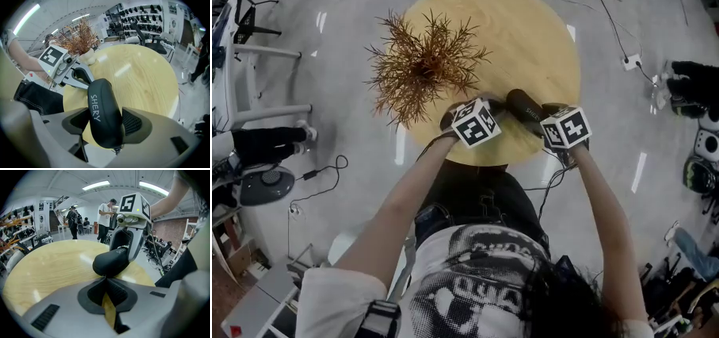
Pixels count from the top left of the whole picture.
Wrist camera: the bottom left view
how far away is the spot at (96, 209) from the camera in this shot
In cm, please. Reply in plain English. The spot at (96, 209) has a depth from the camera of 297.8 cm.
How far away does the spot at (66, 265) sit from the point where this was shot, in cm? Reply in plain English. From where the picture was taken, the spot at (66, 265) is about 12.9 cm away.
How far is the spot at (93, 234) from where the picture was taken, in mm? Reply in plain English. The depth of the spot at (93, 234) is 3657 mm.
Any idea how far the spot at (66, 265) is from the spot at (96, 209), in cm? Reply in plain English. The estimated distance from the spot at (96, 209) to the spot at (66, 265) is 440.5 cm.
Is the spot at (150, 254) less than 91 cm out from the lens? no
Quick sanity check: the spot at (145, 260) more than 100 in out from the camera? no
